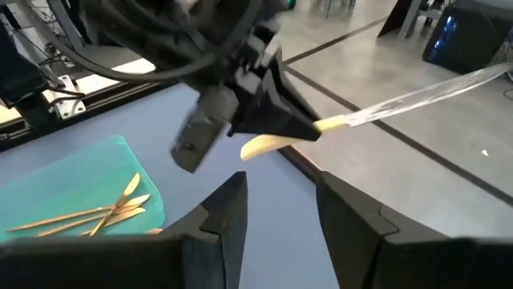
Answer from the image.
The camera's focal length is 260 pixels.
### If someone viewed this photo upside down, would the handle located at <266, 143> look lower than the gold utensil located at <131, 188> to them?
Yes

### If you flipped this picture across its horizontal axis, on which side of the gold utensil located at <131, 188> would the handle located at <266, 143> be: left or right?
Right

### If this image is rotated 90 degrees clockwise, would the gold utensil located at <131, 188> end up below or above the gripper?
Above

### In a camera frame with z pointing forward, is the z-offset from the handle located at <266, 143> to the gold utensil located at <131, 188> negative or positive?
Positive

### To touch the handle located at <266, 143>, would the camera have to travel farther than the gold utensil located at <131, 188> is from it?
No

